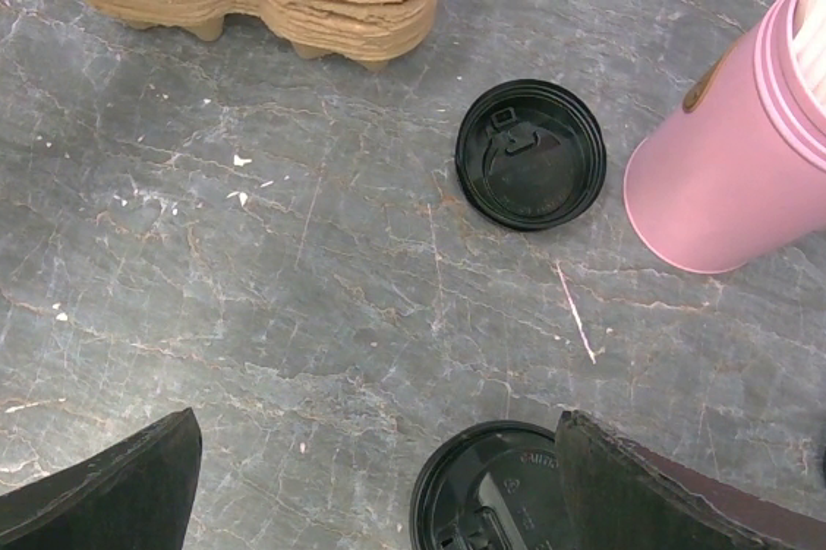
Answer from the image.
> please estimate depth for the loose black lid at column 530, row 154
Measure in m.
0.394 m
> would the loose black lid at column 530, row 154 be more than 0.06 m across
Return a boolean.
true
